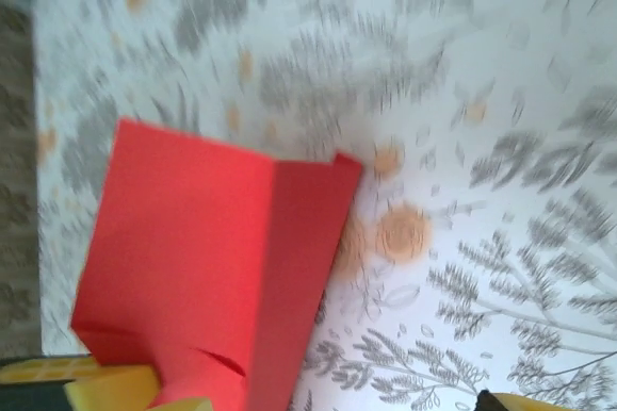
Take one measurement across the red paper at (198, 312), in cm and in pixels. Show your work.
True size ≈ 11.3 cm
Edges: (80, 283), (307, 340)
Apparent size = sqrt((307 - 80)^2 + (340 - 283)^2) = 234 px
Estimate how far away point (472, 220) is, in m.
0.184
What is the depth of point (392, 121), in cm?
20.9
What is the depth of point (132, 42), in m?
0.376
